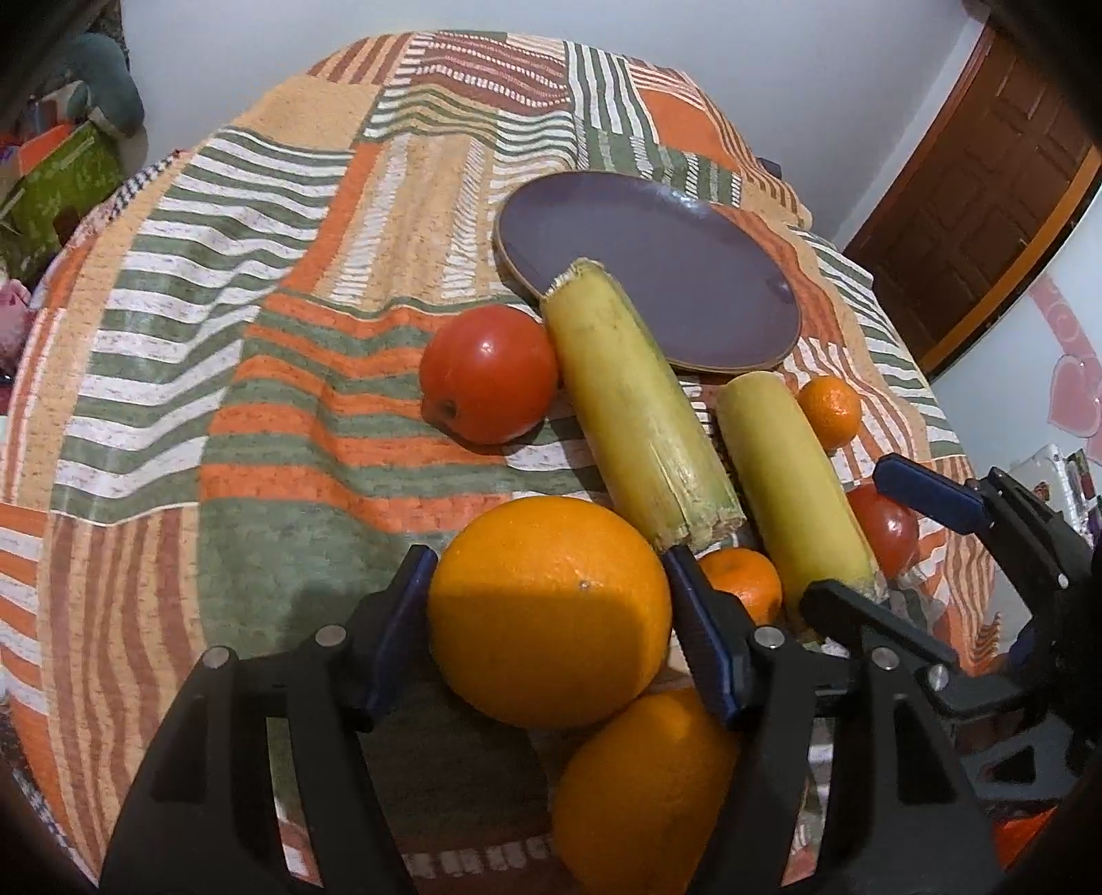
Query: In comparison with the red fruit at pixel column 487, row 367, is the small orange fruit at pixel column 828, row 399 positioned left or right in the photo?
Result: right
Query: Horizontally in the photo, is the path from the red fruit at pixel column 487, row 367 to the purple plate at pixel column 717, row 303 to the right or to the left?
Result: right
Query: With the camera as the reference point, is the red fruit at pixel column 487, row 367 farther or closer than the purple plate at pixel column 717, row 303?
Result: closer
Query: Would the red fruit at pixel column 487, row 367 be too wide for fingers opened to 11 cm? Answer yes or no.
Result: no
